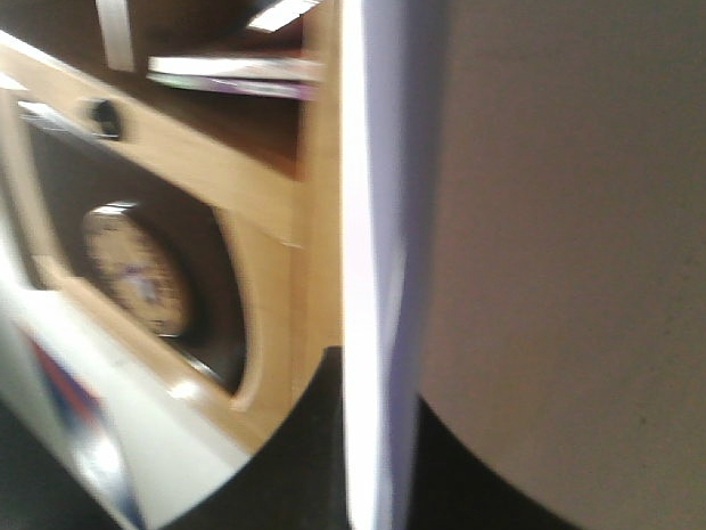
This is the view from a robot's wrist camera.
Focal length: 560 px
What's the z-distance of the point at (426, 369) from the camera?
~0.401 metres

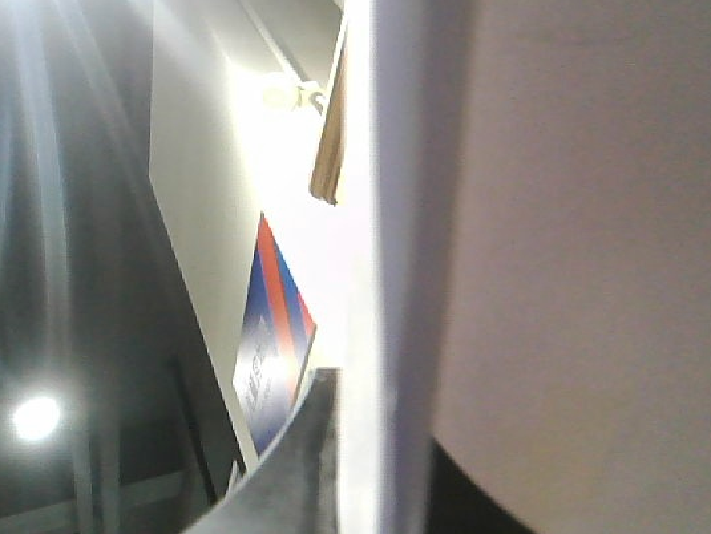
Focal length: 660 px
What's the z-distance of the point at (428, 64) from the camera?
~0.213 metres

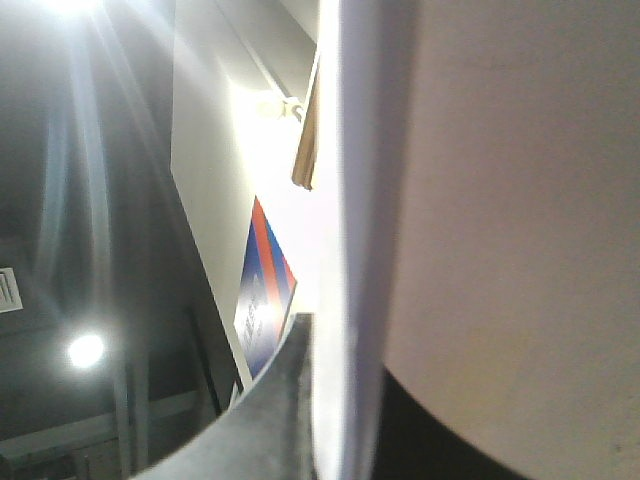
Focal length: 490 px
What's the z-distance of the point at (472, 308) from the camera?
~0.251 metres

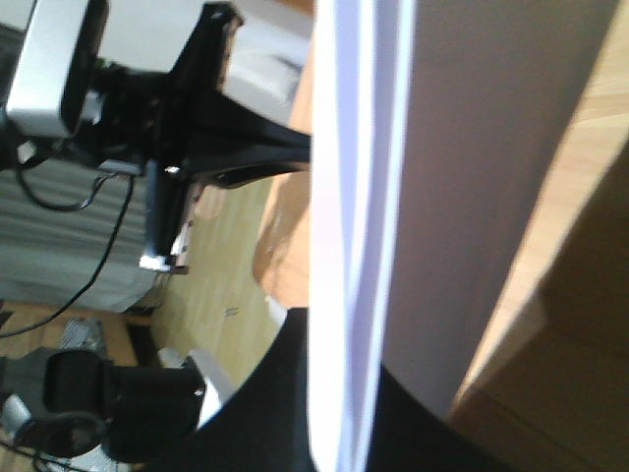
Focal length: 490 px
What's the z-distance of the point at (383, 239) from the camera?
~0.073 metres

